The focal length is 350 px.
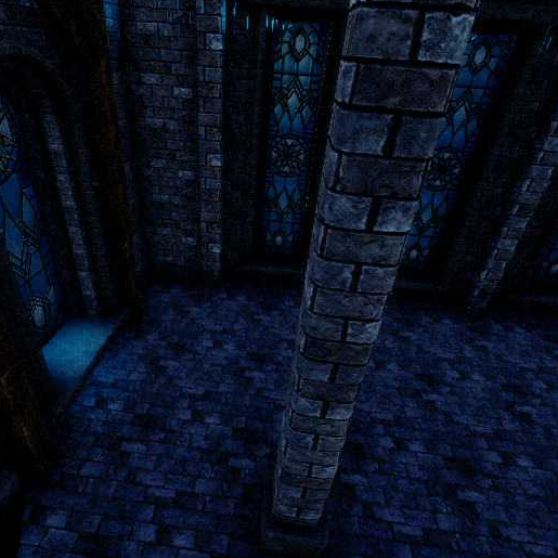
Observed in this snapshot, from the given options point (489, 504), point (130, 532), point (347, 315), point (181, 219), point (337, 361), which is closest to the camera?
point (347, 315)

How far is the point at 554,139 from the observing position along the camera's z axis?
19.8ft

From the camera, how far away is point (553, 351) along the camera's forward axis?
7.42 meters

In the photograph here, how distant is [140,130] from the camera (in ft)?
20.4

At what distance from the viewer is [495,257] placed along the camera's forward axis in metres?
7.34

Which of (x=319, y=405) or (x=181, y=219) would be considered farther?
(x=181, y=219)

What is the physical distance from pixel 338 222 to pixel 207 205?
18.0 ft

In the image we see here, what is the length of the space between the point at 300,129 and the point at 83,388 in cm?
592

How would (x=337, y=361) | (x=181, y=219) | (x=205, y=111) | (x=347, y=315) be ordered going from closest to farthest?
(x=347, y=315)
(x=337, y=361)
(x=205, y=111)
(x=181, y=219)

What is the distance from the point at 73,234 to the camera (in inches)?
194

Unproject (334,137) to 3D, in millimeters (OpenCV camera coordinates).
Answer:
(280, -737, 1761)

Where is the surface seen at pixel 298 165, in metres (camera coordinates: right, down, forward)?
(0.38, -2.33, 6.93)

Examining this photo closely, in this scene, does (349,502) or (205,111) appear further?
(205,111)

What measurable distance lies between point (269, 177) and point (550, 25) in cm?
501

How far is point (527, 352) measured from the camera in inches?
288

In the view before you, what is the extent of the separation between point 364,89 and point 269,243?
254 inches

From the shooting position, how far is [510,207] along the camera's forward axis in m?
6.80

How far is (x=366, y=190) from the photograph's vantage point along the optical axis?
180cm

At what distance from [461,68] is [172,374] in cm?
716

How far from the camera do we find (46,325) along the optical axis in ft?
16.8

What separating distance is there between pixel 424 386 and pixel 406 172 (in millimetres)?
5456

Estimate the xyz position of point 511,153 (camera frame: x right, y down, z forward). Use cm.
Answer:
(420, -230, 643)

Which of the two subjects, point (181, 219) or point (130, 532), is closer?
point (130, 532)
